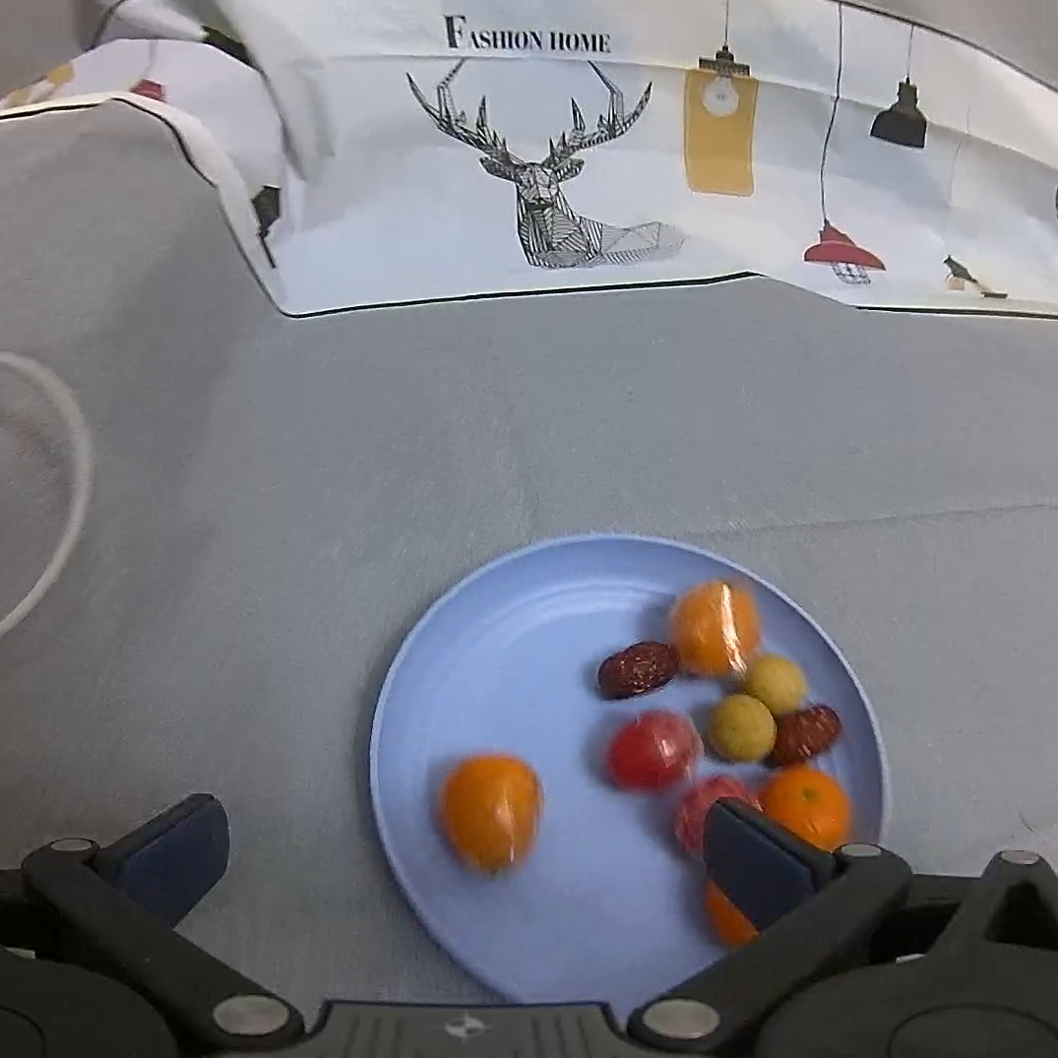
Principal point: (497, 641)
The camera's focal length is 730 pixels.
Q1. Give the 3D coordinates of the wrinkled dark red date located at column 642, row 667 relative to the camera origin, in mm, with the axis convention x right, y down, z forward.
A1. [65, 17, 275]

